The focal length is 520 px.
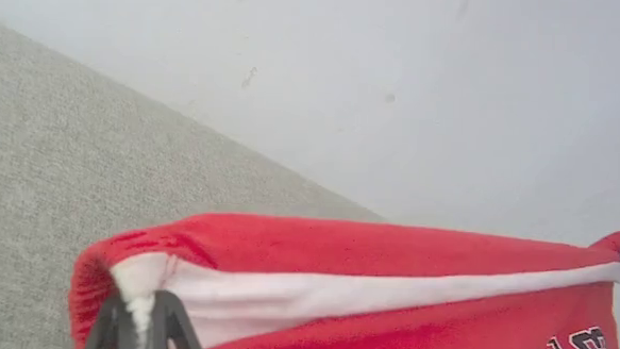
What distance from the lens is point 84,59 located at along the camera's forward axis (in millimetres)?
434

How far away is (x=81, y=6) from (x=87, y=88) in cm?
19.5

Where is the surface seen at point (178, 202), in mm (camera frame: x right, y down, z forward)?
(-55, 12, 221)

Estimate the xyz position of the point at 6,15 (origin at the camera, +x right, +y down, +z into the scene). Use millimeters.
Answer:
(-241, -133, 396)

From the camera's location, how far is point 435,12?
48.5 cm

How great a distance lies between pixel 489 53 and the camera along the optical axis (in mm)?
520

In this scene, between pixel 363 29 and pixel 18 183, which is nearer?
pixel 18 183

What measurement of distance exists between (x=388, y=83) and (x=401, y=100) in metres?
0.024

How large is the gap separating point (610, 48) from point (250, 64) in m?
0.310

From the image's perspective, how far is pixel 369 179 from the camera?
58.3 centimetres

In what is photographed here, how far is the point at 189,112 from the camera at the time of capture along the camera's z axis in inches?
19.19

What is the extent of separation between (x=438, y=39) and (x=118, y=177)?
361 mm

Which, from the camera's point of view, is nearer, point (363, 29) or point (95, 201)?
point (95, 201)

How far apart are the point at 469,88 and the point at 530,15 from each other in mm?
72

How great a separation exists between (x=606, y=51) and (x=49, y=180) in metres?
0.512

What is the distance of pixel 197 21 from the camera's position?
1.442ft

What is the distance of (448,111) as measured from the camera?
1.802 feet

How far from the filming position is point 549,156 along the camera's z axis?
613 mm

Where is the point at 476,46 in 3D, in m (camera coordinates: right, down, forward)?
(0.135, -0.106, 0.513)

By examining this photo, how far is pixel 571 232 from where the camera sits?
2.276 ft

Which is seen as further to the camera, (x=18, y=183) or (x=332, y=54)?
(x=332, y=54)
